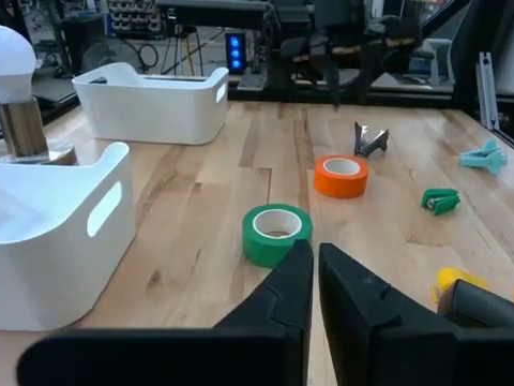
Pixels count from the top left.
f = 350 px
### Relative to the fingertips, is the white bin near (36, 219) or the green tape roll nearer?
the green tape roll

